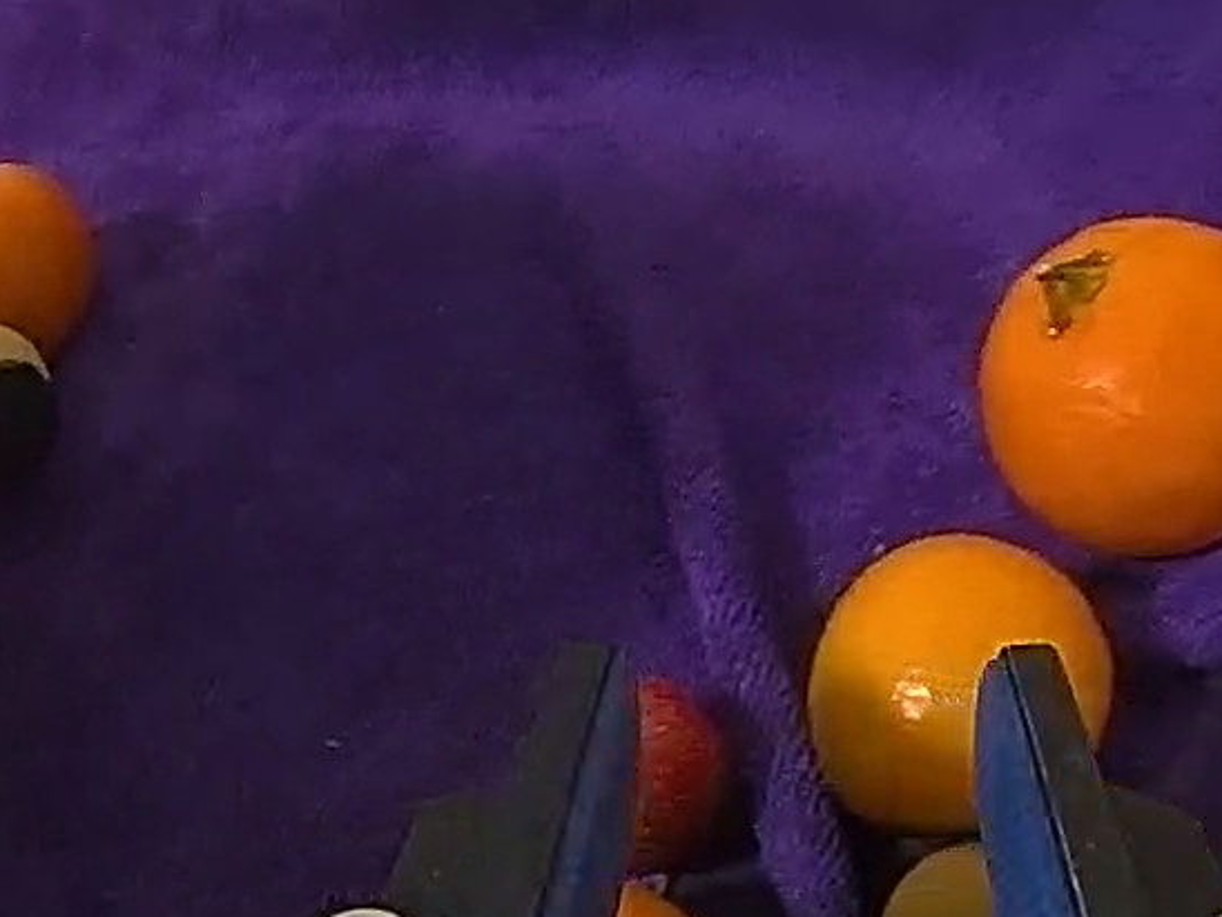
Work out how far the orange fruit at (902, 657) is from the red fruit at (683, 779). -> 1.2 inches.
